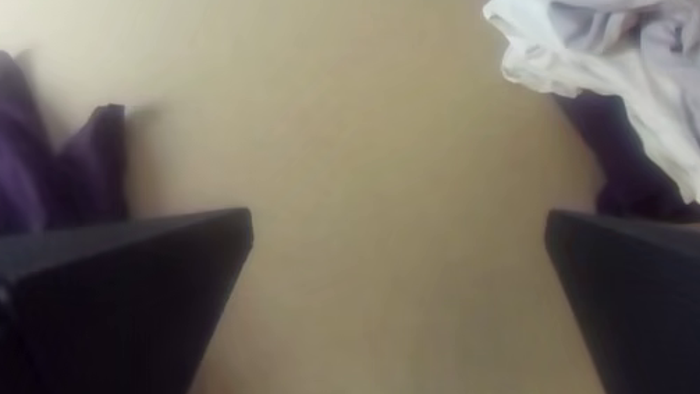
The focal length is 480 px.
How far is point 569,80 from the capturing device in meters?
0.361

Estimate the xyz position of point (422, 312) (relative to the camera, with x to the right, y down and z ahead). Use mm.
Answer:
(50, 85, 337)

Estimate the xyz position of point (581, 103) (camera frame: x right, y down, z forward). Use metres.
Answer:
(0.197, -0.075, 0.370)

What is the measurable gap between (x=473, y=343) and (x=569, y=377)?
0.253ft

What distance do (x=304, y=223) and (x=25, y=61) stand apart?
409 millimetres

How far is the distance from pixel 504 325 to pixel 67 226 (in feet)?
1.129

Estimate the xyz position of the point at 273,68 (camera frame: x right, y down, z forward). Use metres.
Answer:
(-0.073, -0.117, 0.432)

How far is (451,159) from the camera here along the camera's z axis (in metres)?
0.382

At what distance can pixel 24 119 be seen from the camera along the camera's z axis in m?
0.401

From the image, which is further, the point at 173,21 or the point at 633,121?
the point at 173,21

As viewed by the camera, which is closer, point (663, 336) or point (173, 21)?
point (663, 336)

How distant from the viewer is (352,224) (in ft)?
1.206

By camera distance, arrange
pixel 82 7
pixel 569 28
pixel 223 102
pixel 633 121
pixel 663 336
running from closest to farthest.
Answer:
pixel 663 336 < pixel 569 28 < pixel 633 121 < pixel 223 102 < pixel 82 7

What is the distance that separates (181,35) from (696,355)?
0.500m

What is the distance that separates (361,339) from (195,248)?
265mm

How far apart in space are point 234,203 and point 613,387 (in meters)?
0.336

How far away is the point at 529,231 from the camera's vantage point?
13.87 inches

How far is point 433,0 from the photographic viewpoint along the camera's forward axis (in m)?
0.450

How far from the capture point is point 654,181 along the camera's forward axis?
0.305 meters

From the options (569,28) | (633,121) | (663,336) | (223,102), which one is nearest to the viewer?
(663,336)

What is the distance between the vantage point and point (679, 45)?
246mm

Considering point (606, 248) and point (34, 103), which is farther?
point (34, 103)

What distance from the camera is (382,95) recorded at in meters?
0.410
